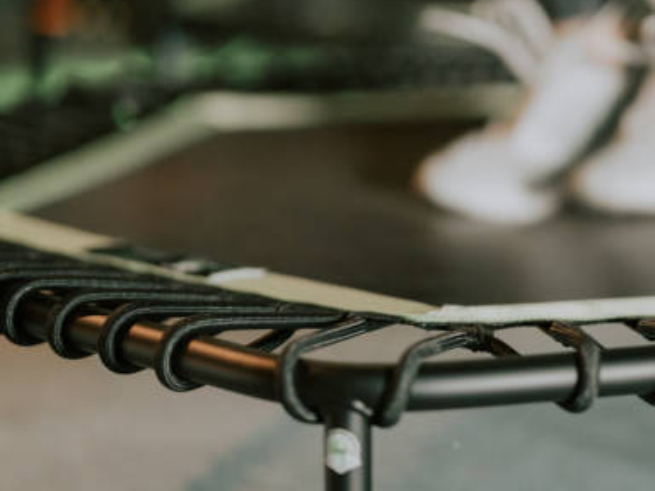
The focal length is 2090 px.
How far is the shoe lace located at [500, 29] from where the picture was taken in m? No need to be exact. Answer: 1.6 metres
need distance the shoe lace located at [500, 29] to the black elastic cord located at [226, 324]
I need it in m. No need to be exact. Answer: 0.5 metres
